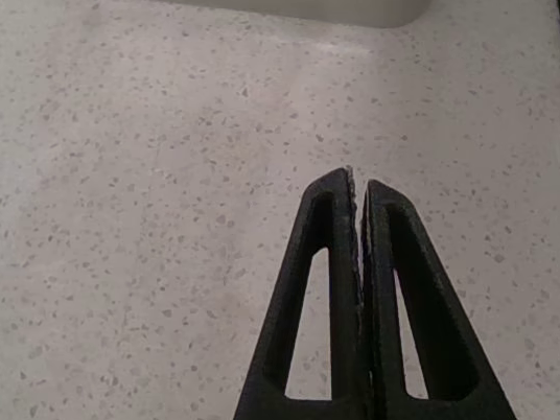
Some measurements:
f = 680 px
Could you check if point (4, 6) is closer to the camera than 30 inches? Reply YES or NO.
YES
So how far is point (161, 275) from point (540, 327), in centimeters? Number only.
15.5
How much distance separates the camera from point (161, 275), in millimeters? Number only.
281
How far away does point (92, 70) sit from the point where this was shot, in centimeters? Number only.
33.4
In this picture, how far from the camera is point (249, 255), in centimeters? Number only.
28.5
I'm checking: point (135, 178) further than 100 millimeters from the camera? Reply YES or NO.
YES
